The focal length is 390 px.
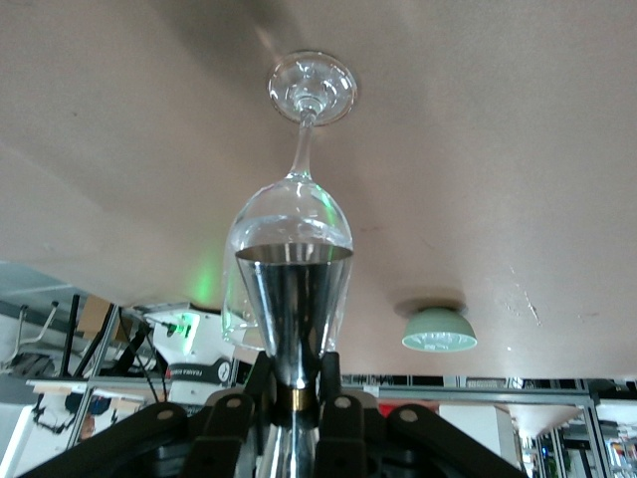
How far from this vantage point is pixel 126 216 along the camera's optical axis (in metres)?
0.495

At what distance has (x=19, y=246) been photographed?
0.603m

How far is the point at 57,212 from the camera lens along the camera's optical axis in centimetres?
50.0

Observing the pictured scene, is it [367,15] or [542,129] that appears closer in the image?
[367,15]

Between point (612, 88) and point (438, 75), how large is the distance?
126 mm

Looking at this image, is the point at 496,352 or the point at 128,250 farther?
the point at 496,352

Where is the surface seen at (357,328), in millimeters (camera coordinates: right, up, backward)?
(82, -191, -868)

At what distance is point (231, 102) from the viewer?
12.43 inches

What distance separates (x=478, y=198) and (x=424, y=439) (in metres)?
0.352

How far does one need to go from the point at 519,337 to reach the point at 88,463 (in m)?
0.903

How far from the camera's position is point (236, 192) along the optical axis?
0.431 metres

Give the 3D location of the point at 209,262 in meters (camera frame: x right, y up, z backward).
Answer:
(-0.176, -0.030, -0.606)

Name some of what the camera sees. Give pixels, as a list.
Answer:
- colourless clear stemmed wine glass [296, 213]

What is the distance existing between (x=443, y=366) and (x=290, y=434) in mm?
1147

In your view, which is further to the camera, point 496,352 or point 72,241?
point 496,352

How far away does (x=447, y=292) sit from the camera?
64.2 centimetres

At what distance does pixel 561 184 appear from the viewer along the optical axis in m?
0.377

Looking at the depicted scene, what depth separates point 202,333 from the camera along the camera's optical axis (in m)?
0.800
